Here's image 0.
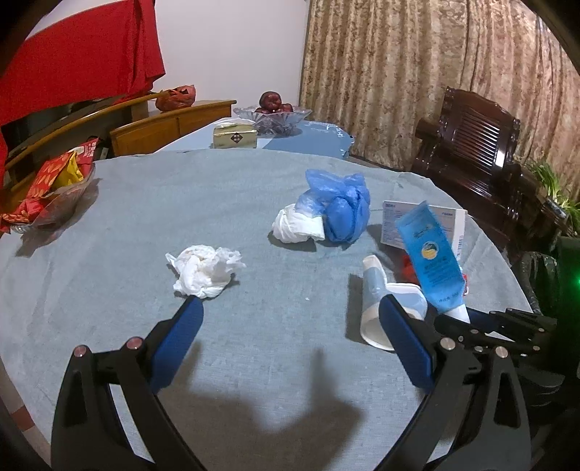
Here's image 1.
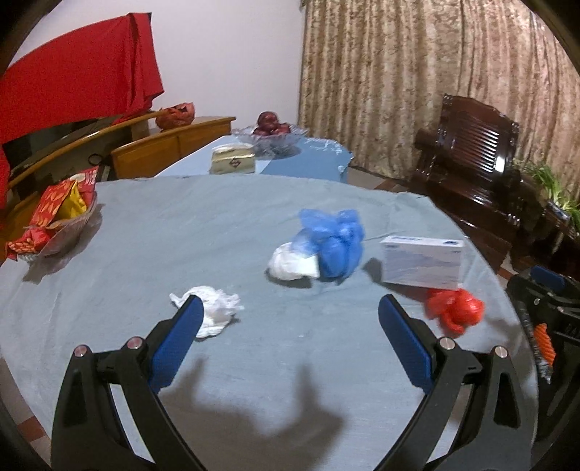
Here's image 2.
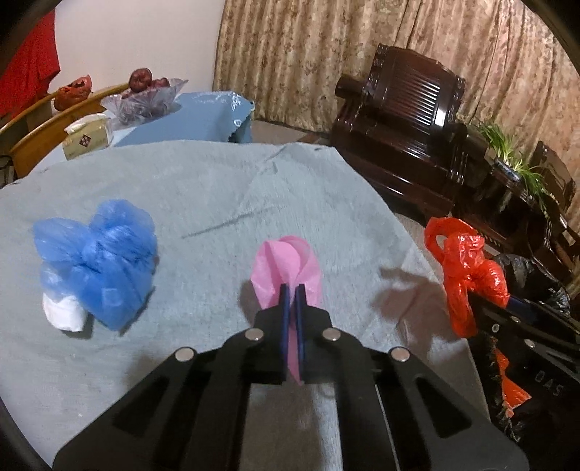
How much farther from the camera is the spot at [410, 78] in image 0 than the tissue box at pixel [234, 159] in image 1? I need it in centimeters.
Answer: 88.2 centimetres
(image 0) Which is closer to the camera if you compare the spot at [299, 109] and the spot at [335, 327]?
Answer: The spot at [335, 327]
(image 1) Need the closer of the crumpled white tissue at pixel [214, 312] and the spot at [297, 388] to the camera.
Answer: The spot at [297, 388]
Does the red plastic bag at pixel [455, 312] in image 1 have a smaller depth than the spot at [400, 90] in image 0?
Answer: Yes
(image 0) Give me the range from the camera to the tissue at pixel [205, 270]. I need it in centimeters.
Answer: 19.4 centimetres
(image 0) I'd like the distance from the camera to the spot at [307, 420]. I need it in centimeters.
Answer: 12.0 centimetres
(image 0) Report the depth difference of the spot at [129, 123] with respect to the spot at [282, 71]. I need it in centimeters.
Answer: -100.0 centimetres
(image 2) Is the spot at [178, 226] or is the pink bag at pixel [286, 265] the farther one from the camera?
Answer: The spot at [178, 226]
